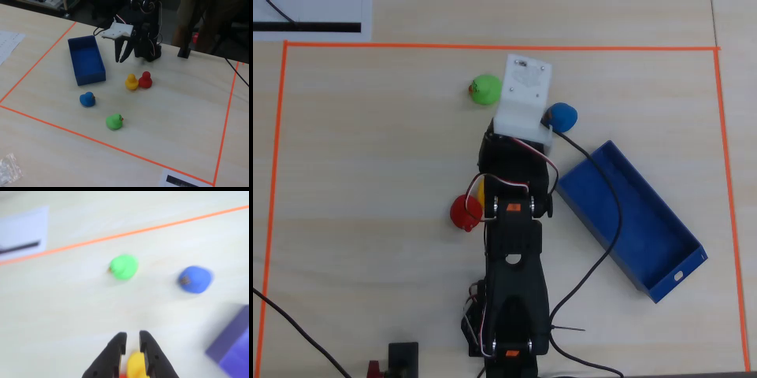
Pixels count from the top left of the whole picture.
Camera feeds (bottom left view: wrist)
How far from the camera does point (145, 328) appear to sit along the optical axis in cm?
24.0

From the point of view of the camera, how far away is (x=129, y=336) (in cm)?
24.1

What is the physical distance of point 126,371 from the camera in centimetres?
22.4
